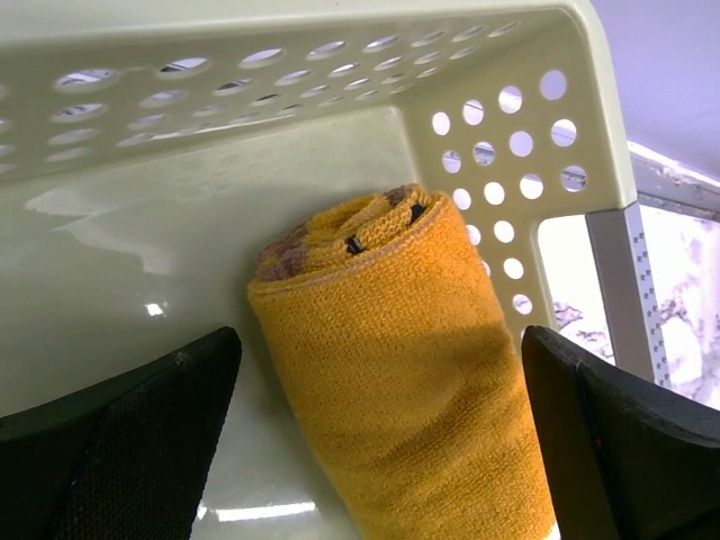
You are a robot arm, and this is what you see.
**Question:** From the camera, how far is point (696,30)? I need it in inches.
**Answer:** 6.6 in.

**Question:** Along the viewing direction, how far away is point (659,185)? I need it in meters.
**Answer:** 0.321 m.

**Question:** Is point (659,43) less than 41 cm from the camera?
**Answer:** Yes.

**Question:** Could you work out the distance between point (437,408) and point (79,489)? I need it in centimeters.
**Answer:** 8.6 cm.

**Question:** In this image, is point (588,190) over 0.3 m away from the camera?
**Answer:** No.

